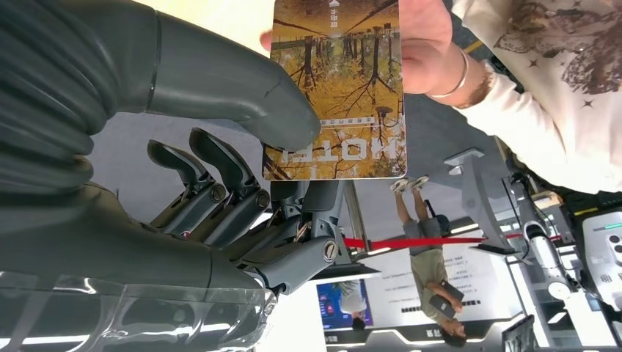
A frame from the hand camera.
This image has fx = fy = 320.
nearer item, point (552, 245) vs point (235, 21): Point (235, 21)
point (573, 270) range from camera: 5.0 feet
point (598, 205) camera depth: 4.9 feet
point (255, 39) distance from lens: 1.5 feet
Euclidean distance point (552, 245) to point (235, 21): 6.0 feet
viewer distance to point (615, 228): 4.5 feet
